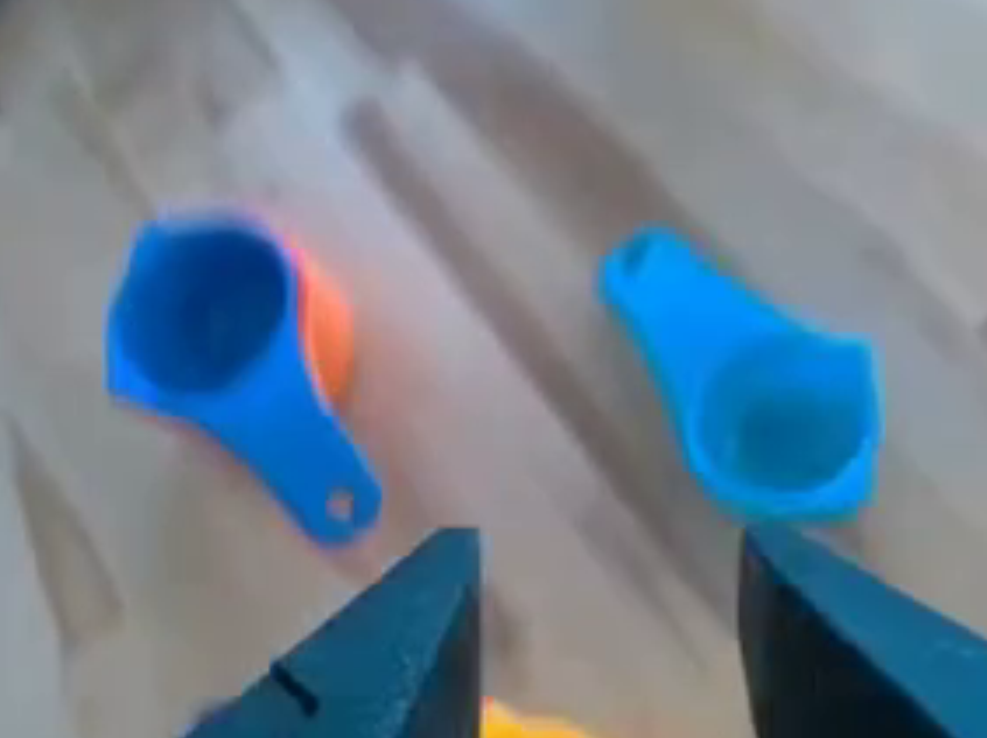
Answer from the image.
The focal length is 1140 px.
Q1. Which side edge of the frame is the blue measuring cup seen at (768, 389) farthest from: right or left?
A1. left

Q2. Suppose a toy car drives from the blue measuring cup straight to the photo's right side. Does it have to cross the middle of the photo?
A2. no

